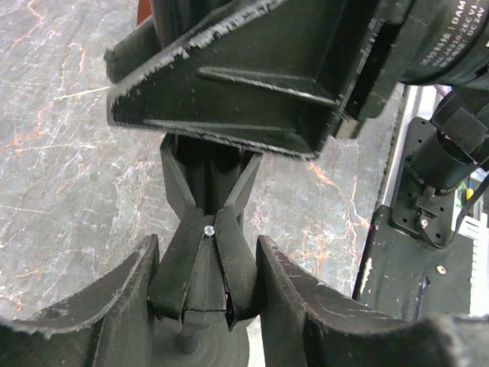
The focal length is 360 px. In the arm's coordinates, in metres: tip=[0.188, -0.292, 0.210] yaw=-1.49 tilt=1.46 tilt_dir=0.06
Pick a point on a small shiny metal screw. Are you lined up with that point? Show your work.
Small shiny metal screw: pixel (208, 231)
Where the gripper would land if it went straight down: (186, 343)
Error right in the picture ≈ -0.001 m
Error up in the picture ≈ -0.002 m
Picture right, in the arm's axes = (cos(yaw), sin(yaw)) = (cos(-1.49), sin(-1.49)) = (0.081, -0.997)
Picture up, in the arm's axes = (-sin(yaw), cos(yaw)) = (0.997, 0.081)
Move = error right * picture right + error up * picture up = -0.001 * (0.081, -0.997) + (-0.002) * (0.997, 0.081) = (-0.002, 0.001) m
New position = tip + move = (0.188, -0.292) + (-0.002, 0.001) = (0.186, -0.291) m
Length of the move = sqrt((-0.002)^2 + 0.001^2) = 0.002 m
Lined up (within 0.02 m)? 0.002 < 0.02, so yes
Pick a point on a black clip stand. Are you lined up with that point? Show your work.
Black clip stand: pixel (214, 178)
Where the gripper would land if it went straight down: (186, 343)
Error right in the picture ≈ 0.003 m
Error up in the picture ≈ 0.031 m
Picture right, in the arm's axes = (cos(yaw), sin(yaw)) = (cos(-1.49), sin(-1.49)) = (0.081, -0.997)
Picture up, in the arm's axes = (-sin(yaw), cos(yaw)) = (0.997, 0.081)
Move = error right * picture right + error up * picture up = 0.003 * (0.081, -0.997) + 0.031 * (0.997, 0.081) = (0.031, 0.000) m
New position = tip + move = (0.188, -0.292) + (0.031, 0.000) = (0.219, -0.292) m
Length of the move = sqrt(0.031^2 + 0.000^2) = 0.031 m
Lined up (within 0.02 m)? 0.031 >= 0.02, so no
